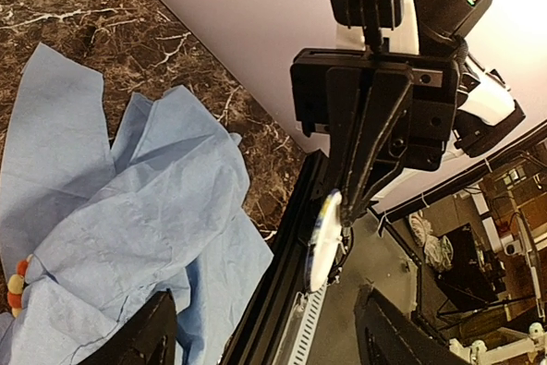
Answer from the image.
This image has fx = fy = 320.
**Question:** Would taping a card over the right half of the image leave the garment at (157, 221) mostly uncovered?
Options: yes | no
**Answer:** yes

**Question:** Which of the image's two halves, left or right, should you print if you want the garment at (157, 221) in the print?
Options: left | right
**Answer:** left

